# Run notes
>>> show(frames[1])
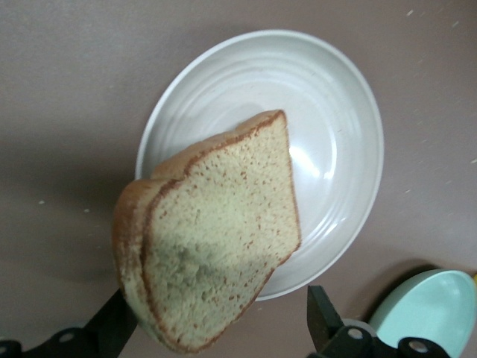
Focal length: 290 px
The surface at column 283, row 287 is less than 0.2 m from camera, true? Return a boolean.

False

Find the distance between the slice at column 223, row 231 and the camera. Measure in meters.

0.157

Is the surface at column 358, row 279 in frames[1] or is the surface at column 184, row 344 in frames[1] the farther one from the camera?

surface at column 358, row 279 in frames[1]

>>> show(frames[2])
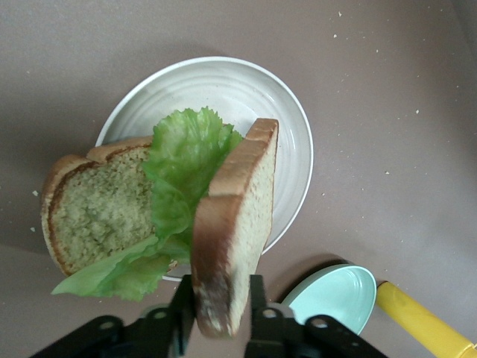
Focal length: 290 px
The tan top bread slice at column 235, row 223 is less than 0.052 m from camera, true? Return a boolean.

False

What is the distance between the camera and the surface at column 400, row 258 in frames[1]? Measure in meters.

0.339

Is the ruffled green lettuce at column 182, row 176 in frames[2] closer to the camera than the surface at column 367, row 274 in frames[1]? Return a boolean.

True

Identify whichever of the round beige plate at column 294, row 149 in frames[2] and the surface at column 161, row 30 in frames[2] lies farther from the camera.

round beige plate at column 294, row 149 in frames[2]

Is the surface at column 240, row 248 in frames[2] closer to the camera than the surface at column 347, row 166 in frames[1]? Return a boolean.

True

